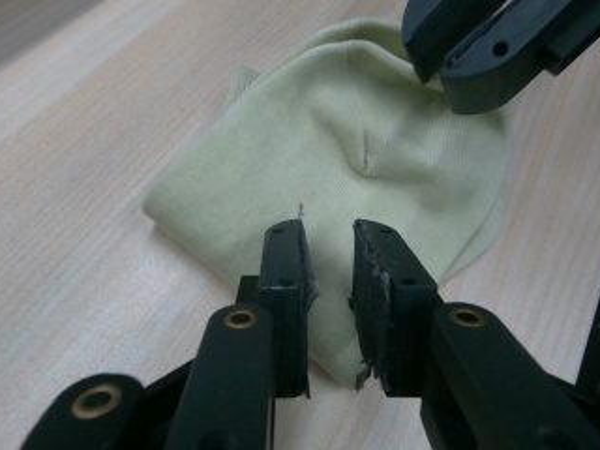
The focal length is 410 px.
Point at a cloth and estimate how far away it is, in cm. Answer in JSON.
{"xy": [338, 143], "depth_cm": 12.5}
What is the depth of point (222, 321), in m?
0.07
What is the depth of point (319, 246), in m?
0.11
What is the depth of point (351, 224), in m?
0.11
